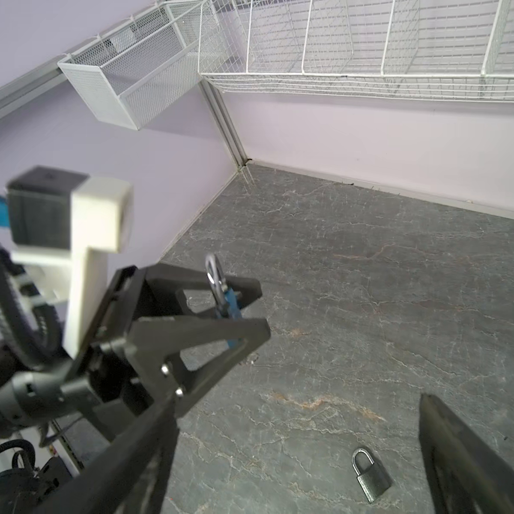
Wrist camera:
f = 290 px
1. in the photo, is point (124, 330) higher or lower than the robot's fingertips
In the photo, point (124, 330) appears higher than the robot's fingertips.
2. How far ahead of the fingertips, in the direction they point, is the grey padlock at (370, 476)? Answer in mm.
140 millimetres.
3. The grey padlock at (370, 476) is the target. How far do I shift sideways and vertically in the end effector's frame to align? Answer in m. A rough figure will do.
The gripper should go 0.09 metres to the right and 0.32 metres down.
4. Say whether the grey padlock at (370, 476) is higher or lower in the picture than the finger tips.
The grey padlock at (370, 476) is lower in the picture.
